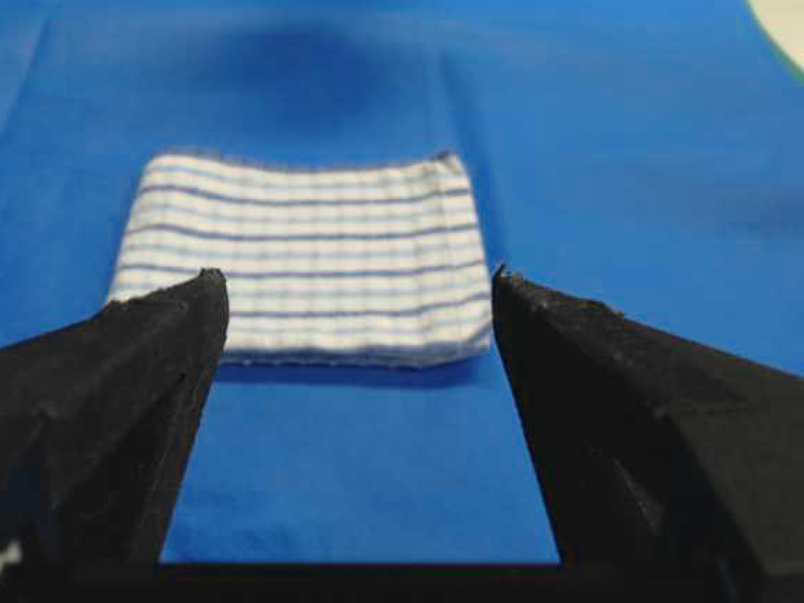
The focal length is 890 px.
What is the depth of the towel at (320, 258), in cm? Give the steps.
True size ≈ 18.2 cm
Edges: (118, 257), (484, 259)
Size in pixels = sqrt((484 - 118)^2 + (259 - 257)^2) = 366 px
Depth = focal length * true size / size in pixels = 890 * 18.2 / 366 = 44.3 cm
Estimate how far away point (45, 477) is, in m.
0.09
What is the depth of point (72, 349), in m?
0.11
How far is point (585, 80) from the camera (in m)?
0.58
